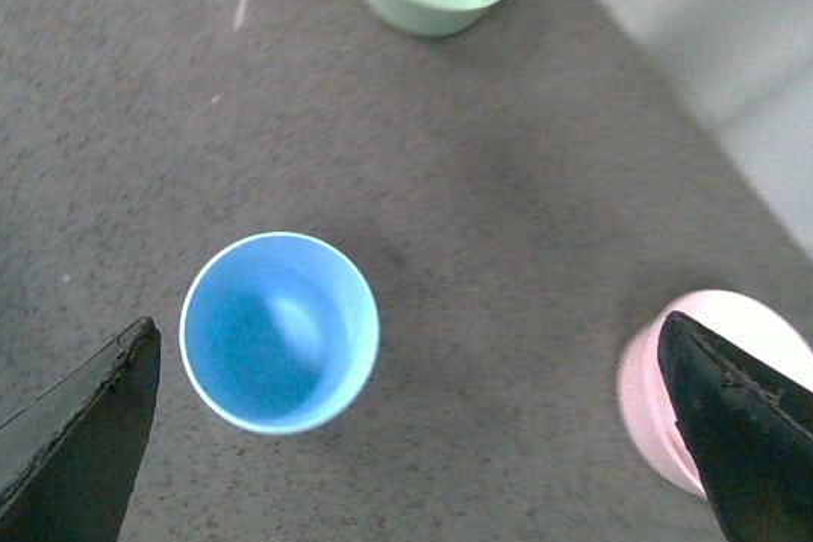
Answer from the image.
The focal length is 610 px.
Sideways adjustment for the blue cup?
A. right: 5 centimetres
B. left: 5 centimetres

B. left: 5 centimetres

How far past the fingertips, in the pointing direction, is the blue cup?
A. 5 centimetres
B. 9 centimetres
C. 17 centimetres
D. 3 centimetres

C. 17 centimetres

